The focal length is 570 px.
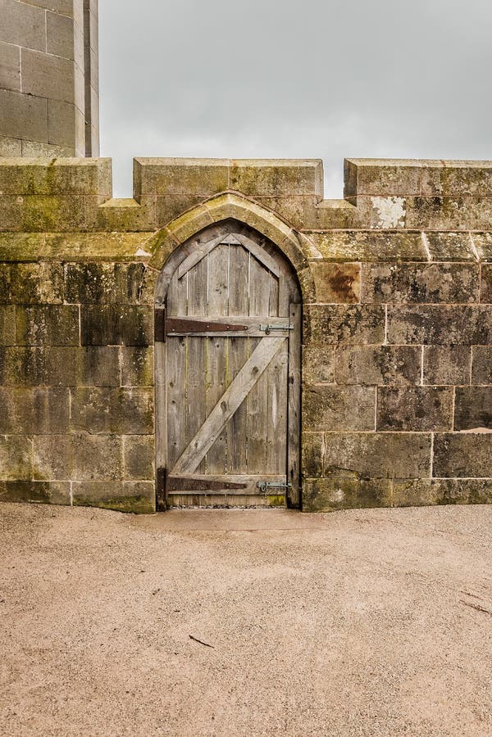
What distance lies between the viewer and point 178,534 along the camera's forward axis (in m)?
4.69

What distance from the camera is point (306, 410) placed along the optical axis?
513cm

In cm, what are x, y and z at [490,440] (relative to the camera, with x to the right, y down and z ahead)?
(225, 67, 521)

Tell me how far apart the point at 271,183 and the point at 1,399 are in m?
3.11

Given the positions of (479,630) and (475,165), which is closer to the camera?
(479,630)

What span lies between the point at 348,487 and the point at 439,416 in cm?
106

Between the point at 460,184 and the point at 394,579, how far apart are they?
3484 millimetres

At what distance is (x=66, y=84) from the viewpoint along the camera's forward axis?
6336 mm

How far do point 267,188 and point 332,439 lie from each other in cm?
233

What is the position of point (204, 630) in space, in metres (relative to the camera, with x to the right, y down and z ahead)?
(-0.23, 1.48, 3.20)

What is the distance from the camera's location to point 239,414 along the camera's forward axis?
205 inches

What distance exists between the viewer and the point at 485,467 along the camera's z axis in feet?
17.1

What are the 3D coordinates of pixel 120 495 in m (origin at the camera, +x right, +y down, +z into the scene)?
(-1.14, 1.16, 5.14)

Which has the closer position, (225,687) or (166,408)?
(225,687)

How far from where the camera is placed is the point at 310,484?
5.15 meters

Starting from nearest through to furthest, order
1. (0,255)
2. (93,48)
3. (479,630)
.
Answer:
1. (479,630)
2. (0,255)
3. (93,48)

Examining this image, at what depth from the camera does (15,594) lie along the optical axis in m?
3.56

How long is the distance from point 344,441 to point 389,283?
1481mm

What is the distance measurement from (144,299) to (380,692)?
352 cm

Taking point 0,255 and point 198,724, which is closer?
point 198,724

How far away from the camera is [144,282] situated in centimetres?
500

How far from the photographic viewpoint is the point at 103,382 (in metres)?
5.05

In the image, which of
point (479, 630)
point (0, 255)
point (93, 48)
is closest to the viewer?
point (479, 630)
